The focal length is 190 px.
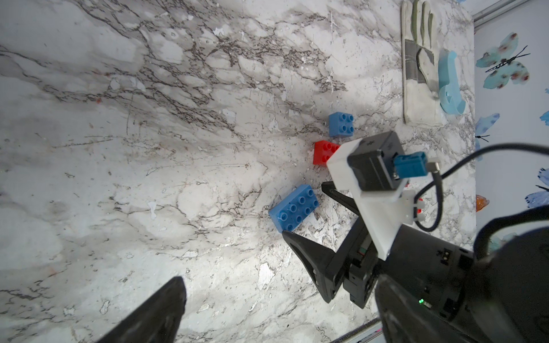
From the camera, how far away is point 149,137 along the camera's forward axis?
18.8 cm

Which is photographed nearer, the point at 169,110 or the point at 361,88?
the point at 169,110

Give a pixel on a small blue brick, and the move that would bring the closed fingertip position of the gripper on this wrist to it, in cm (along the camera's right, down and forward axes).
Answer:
(341,124), offset (9.6, -12.0, 19.2)

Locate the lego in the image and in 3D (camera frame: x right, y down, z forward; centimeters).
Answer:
[293,207], at (2.1, 3.8, 23.4)

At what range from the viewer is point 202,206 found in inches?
8.34

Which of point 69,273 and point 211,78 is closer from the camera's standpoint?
point 69,273

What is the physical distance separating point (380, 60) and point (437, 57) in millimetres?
212

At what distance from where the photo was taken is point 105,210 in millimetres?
172

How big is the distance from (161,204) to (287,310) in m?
0.208

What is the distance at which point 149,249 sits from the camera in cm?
18.8

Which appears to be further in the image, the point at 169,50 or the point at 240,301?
the point at 240,301

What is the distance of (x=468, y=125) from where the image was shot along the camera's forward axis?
1.843 feet

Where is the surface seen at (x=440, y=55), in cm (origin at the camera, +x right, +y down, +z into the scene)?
(41.0, -28.0, 48.3)

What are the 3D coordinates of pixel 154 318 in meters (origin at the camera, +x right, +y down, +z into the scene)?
(-0.046, 0.051, 0.073)

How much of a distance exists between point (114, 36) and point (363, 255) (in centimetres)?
29.1

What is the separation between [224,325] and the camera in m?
0.223

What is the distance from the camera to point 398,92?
389 mm

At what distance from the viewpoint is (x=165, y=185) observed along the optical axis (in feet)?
0.640

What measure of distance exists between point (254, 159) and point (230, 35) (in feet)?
0.454
